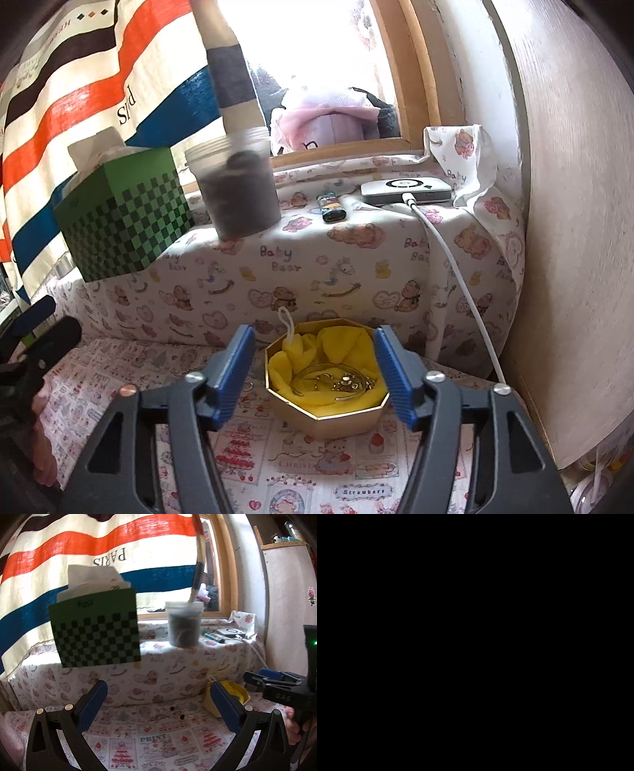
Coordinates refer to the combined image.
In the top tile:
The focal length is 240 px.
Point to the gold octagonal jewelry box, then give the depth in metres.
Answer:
(327, 390), 0.199 metres

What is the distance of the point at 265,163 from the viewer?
0.744 ft

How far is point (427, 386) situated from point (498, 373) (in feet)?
0.30

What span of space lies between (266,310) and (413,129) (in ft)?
1.04

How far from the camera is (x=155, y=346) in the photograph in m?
0.31

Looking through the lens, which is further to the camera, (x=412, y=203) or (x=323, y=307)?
(x=323, y=307)

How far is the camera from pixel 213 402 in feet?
0.21

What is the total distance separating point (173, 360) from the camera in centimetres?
28.9

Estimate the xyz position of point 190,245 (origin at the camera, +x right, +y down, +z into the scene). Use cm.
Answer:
(-14.0, -2.4, 24.7)

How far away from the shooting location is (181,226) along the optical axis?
30.5cm

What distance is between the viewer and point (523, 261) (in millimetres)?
172

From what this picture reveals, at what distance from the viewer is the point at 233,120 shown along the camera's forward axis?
0.19 metres

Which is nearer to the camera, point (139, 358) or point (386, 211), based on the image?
point (386, 211)

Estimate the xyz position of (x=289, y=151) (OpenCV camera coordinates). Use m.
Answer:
(-0.041, -0.186, 0.361)

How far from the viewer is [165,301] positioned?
0.28 metres

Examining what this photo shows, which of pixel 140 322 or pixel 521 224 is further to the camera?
pixel 140 322

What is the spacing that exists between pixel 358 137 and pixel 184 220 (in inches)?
12.14

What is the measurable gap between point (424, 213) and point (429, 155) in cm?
13.3
